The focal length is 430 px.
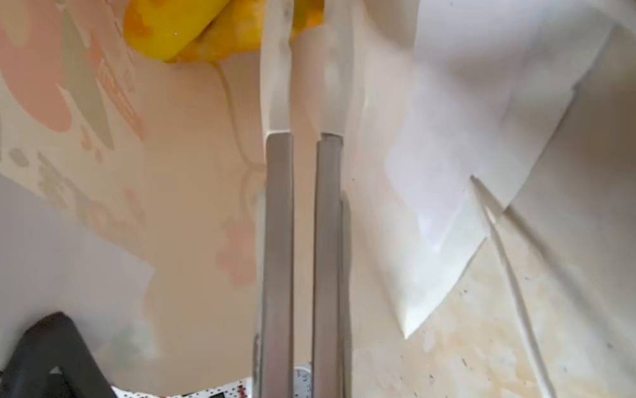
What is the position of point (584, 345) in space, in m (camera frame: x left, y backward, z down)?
(-0.072, -0.119, 0.038)

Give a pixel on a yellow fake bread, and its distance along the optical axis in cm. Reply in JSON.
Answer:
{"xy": [248, 18], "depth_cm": 19.2}

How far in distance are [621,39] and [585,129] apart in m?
0.020

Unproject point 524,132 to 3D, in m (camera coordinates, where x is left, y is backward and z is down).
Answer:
(-0.056, -0.121, -0.016)

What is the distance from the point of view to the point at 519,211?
13.0 cm

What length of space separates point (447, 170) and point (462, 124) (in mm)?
20

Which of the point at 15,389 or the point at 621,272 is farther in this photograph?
the point at 15,389

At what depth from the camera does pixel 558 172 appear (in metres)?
0.114

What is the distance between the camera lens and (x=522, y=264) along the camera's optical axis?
0.440 feet

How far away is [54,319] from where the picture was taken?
132mm

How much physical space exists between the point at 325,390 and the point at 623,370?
3.12 inches

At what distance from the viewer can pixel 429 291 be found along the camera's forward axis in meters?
0.194

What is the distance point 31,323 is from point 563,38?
0.165m

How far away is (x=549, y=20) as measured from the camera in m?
0.103

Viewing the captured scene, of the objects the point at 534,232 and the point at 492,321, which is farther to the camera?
the point at 492,321

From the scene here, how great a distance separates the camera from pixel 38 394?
13.3cm

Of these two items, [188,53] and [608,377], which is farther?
[188,53]

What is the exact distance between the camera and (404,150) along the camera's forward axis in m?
0.185
